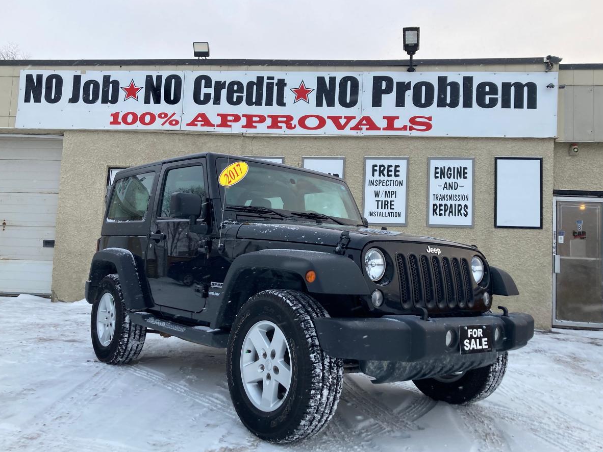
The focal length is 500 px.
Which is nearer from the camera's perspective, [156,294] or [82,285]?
[156,294]

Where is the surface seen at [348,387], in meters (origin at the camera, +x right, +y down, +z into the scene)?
(0.40, 1.38, 4.23)

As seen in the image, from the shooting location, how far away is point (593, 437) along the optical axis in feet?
10.9

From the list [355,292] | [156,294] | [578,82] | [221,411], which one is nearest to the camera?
[355,292]

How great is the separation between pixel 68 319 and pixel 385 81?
21.2 ft

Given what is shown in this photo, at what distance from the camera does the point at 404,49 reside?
8702 millimetres

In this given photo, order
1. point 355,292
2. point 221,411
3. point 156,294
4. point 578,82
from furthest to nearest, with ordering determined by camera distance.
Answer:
point 578,82
point 156,294
point 221,411
point 355,292

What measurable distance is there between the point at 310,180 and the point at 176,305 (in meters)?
1.54

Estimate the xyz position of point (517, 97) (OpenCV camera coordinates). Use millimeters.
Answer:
(3666, -2181, 8471)

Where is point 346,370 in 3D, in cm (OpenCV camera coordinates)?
(28, 89, 304)

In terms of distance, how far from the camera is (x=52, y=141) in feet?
32.3

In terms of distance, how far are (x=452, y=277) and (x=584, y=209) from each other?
6.71m

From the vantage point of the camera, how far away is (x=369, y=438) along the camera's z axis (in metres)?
3.04

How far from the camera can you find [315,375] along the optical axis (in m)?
2.64

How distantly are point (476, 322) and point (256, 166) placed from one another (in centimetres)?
210

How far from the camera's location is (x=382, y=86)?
8.80 metres

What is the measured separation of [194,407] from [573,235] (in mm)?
7450

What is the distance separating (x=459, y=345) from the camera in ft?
8.99

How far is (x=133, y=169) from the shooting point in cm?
507

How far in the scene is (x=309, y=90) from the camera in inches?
352

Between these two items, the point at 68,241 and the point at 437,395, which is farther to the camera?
the point at 68,241

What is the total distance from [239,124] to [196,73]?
4.14 ft

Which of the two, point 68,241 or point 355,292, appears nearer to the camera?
point 355,292
